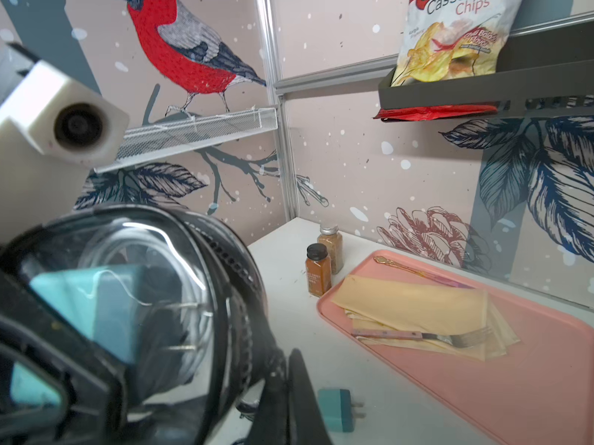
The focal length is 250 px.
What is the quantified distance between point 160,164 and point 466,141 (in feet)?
2.290

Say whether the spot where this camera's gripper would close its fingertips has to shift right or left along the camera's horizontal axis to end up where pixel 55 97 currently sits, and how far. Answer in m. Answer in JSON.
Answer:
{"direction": "left", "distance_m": 0.089}

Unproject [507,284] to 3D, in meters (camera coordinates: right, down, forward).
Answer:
(0.416, 0.115, 0.513)

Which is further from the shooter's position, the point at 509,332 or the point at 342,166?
the point at 342,166

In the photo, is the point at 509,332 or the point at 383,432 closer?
the point at 383,432

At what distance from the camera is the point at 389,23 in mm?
539

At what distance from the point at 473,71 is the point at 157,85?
0.623 metres

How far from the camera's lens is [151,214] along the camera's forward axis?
0.081 meters

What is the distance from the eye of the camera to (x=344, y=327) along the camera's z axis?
18.68 inches

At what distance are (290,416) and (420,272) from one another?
58.4 centimetres

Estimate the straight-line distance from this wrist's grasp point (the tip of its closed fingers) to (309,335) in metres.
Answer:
0.407

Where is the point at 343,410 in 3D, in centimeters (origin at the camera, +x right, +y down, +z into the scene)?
(6.1, 23.2, 33.5)

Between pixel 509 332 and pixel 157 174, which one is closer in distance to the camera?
pixel 509 332

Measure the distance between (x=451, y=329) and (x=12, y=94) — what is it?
1.815 ft

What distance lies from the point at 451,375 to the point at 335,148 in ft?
1.863

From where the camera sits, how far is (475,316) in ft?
1.471

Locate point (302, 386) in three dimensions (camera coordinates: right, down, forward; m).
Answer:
(0.001, 0.045, 0.075)

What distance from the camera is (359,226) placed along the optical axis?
786mm

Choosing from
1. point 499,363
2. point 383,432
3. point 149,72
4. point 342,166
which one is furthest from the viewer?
point 342,166

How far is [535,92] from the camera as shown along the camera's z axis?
324mm

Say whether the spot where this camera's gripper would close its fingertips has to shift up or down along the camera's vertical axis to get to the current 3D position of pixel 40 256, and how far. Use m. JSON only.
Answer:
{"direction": "up", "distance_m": 0.038}

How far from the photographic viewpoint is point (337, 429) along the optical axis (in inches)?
13.15

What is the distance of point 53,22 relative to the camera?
1.403ft

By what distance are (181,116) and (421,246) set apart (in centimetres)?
69.4

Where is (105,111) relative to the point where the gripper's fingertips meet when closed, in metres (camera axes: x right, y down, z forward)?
(-0.084, -0.097, 0.014)

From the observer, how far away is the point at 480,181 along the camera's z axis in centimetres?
54.0

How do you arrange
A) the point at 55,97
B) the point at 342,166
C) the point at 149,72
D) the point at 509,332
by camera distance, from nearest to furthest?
the point at 55,97 < the point at 509,332 < the point at 149,72 < the point at 342,166
